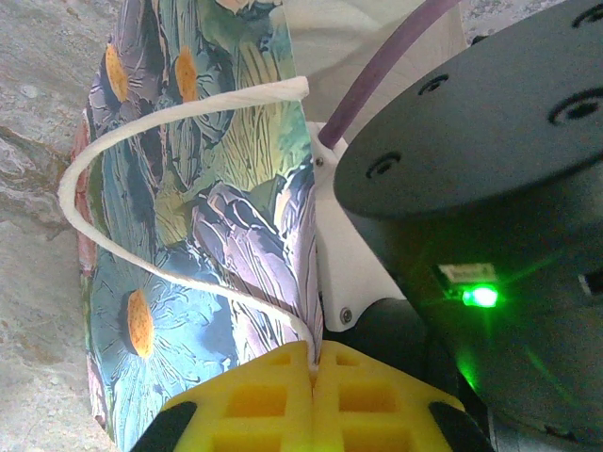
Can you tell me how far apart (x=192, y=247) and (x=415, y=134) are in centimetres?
9.3

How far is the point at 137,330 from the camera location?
188 millimetres

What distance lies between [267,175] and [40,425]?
27.9cm

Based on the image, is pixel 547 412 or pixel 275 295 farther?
pixel 275 295

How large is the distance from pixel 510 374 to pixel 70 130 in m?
0.34

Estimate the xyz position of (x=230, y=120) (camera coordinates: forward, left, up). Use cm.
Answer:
(10.5, 2.1, 3.0)

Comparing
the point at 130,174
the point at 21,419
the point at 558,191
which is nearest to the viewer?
the point at 558,191

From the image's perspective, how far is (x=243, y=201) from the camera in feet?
0.35

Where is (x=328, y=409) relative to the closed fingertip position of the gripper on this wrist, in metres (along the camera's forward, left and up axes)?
(-0.032, -0.002, 0.005)

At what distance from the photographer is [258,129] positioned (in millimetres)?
97

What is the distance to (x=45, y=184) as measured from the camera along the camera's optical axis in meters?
0.28

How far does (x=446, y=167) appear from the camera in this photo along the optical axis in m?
0.05

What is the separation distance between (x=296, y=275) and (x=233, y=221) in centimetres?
2.9

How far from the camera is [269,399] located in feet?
0.23

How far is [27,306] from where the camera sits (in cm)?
26.0

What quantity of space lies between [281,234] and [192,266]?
5.2 centimetres

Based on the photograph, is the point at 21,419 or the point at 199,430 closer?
the point at 199,430

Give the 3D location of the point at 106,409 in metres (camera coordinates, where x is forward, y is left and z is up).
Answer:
(0.236, 0.129, -0.118)

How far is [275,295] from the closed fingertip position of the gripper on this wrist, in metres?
0.02

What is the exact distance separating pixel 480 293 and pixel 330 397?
3.2 centimetres

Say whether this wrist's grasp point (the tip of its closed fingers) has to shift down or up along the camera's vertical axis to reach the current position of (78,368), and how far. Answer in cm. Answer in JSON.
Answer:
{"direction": "down", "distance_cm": 7.1}

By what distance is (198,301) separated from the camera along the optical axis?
13.8 centimetres

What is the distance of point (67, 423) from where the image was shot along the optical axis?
263 mm

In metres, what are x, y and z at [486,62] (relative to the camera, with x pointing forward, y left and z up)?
(0.065, -0.032, 0.029)

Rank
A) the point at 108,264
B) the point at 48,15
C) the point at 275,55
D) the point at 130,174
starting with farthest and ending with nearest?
the point at 48,15 > the point at 108,264 > the point at 130,174 > the point at 275,55

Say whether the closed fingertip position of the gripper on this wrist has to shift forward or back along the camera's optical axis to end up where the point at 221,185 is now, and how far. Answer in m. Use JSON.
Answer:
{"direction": "forward", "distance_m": 0.020}
